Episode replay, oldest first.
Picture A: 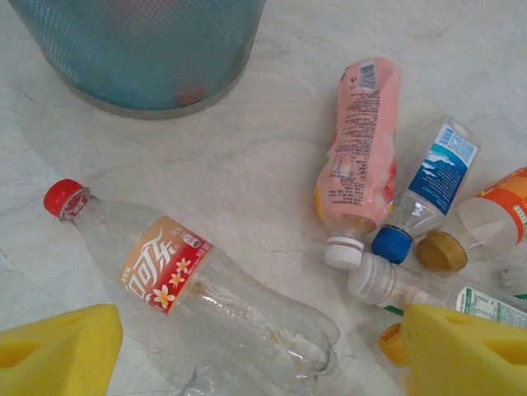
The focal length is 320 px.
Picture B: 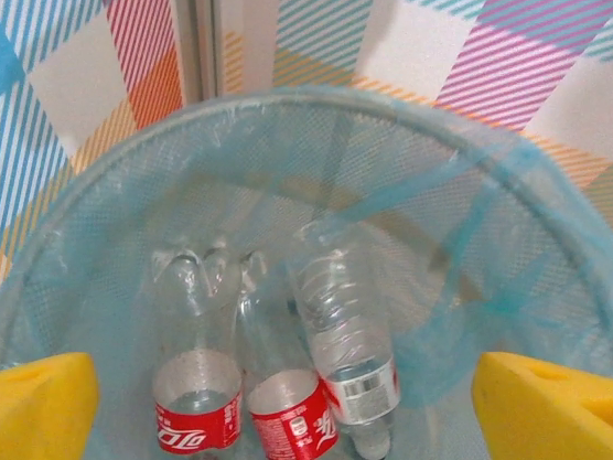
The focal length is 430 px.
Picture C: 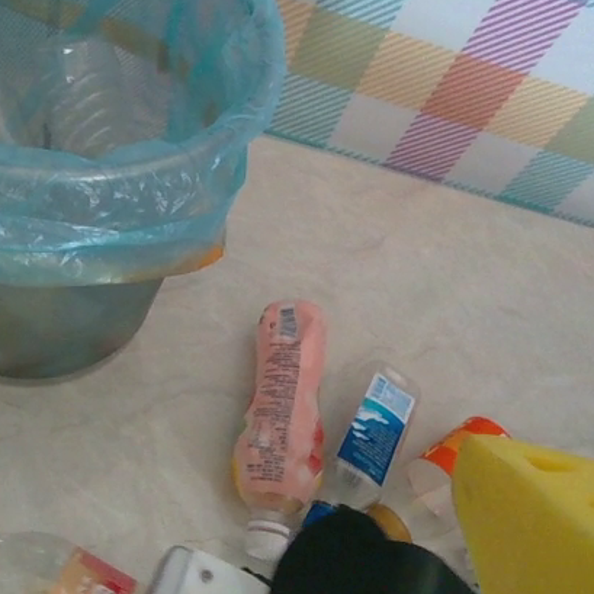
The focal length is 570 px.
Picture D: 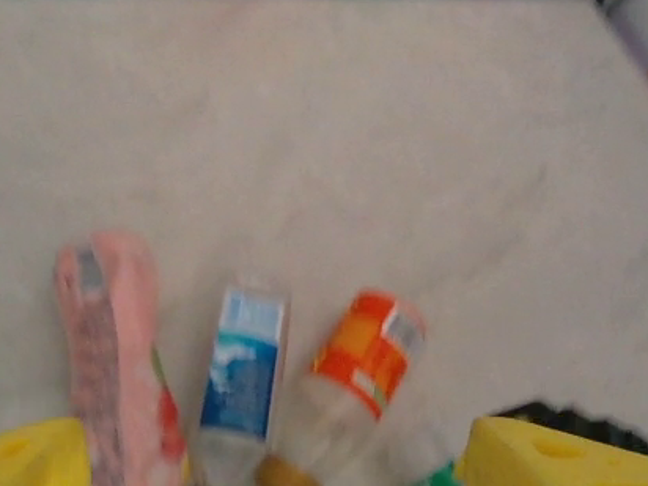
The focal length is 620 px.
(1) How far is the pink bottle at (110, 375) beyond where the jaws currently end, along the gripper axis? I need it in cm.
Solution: In the gripper's forward direction, the gap from the tips to the pink bottle at (110, 375) measures 20.6 cm.
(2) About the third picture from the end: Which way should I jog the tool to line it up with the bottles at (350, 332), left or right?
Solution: With the gripper as reference, the bottles at (350, 332) sits to the right.
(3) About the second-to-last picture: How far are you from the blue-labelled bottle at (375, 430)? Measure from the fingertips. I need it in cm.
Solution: Measured from the fingertips, the blue-labelled bottle at (375, 430) is 40.6 cm away.
